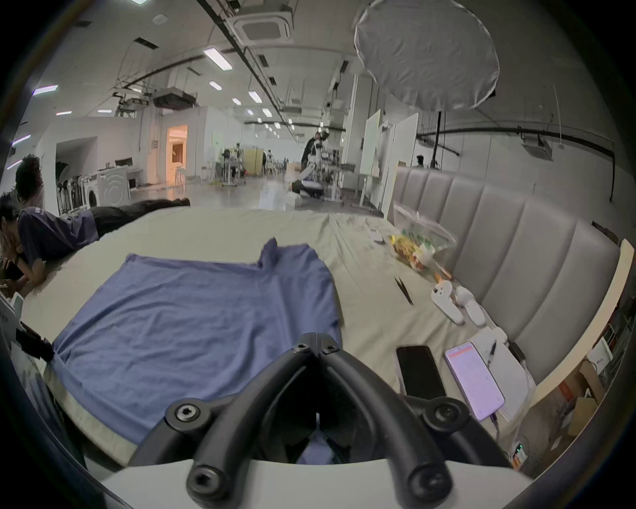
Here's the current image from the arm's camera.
The surface at (445, 269) lies at roughly 562 millimeters from the camera.
The surface at (205, 171) lies at roughly 5525 millimeters from the camera.
The surface at (211, 331) lies at roughly 283 millimeters from the camera.
